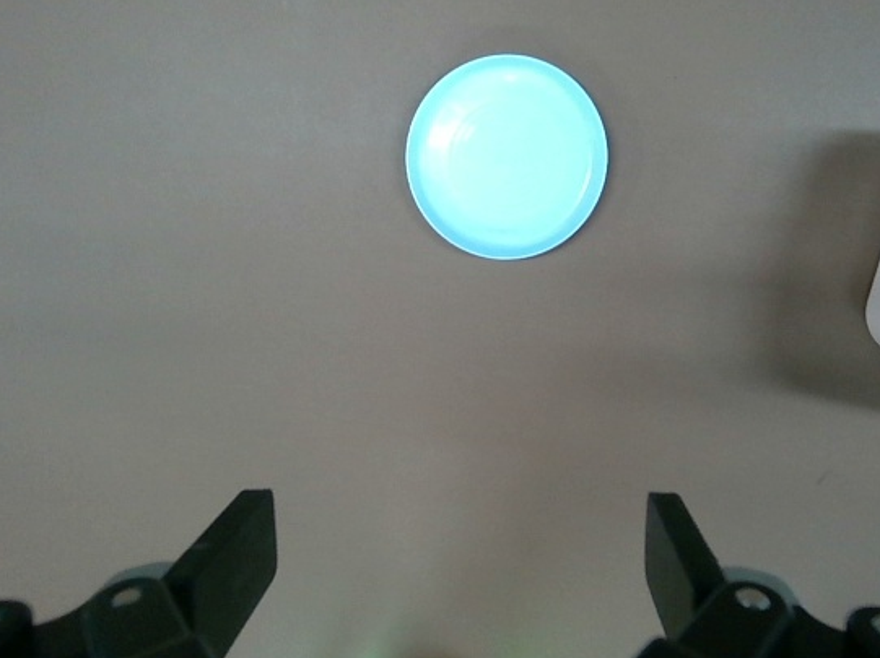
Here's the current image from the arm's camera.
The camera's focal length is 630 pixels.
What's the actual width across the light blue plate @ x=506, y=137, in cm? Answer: 18.4 centimetres
